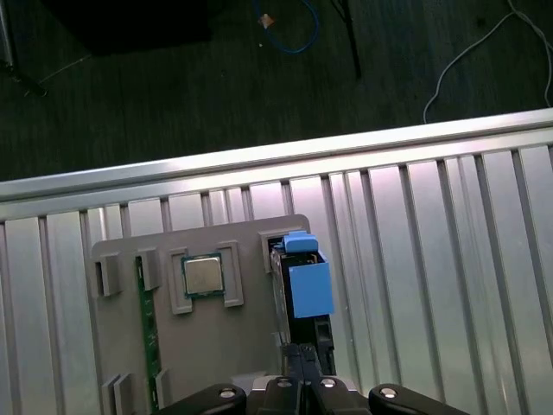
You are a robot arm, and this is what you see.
the CPU chip at (x=204, y=275) depth estimate (mm): 307
the disk at (x=308, y=289) ↔ the green memory stick at (x=146, y=338) distance (mm): 188
distance from camera to the green memory stick at (x=146, y=338) (mm): 292
depth reading for the disk at (x=308, y=289) (mm): 173
direct distance the CPU chip at (x=204, y=275)–the spot at pixel (x=187, y=255) (mm): 25
range to the spot at pixel (x=228, y=161) (mm): 336
depth at the spot at pixel (x=187, y=255) (mm): 315
